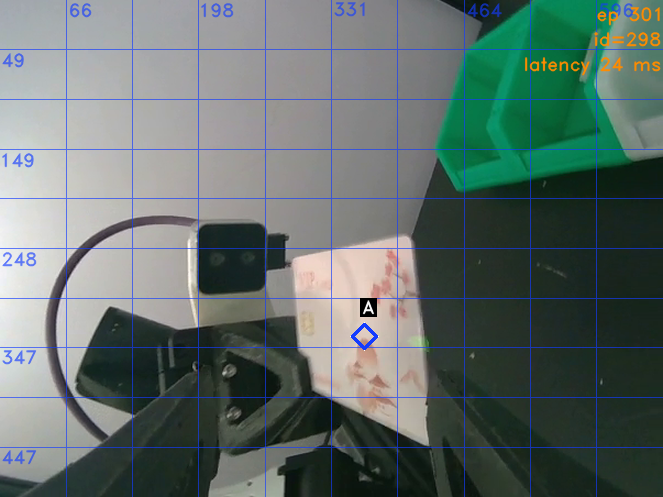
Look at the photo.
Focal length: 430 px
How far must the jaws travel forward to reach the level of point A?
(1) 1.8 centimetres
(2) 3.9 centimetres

(2)

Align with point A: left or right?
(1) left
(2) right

(2)

